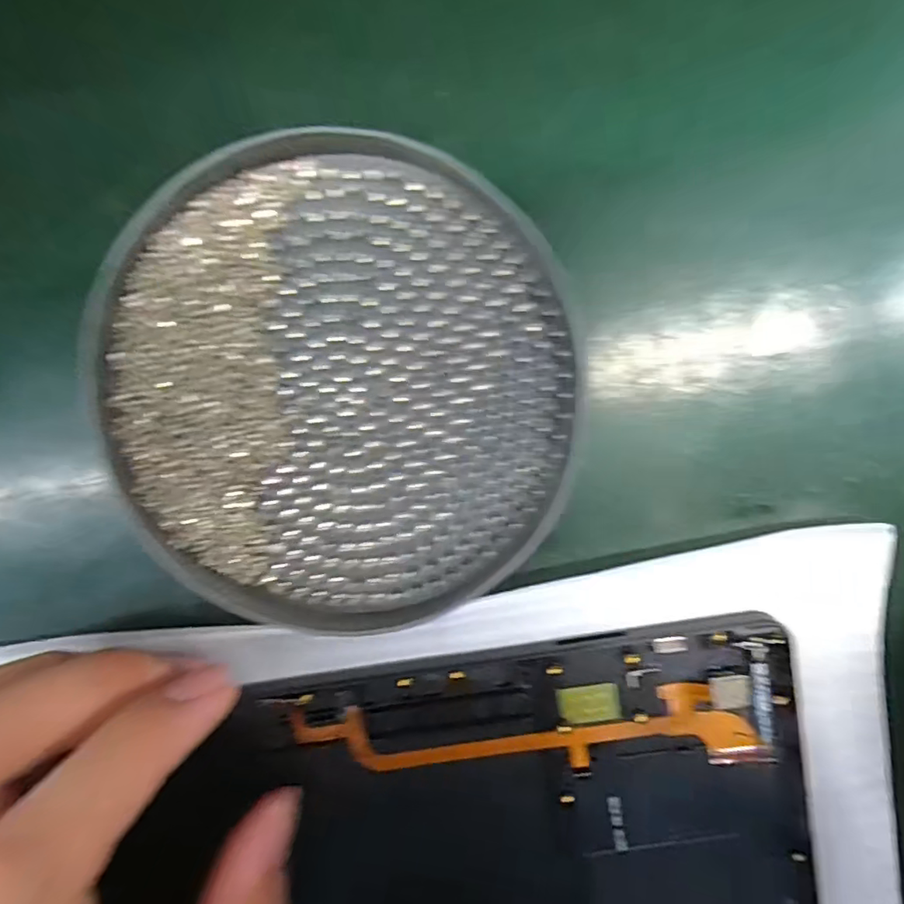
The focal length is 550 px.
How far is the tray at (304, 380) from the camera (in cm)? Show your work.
Edges: (88, 380), (585, 380)
Actual size ≈ 12.0 cm
Size in pixels = 585 - 88 = 497 px
Depth = focal length · actual size / size in pixels = 550 · 12.0 / 497 = 13.3 cm
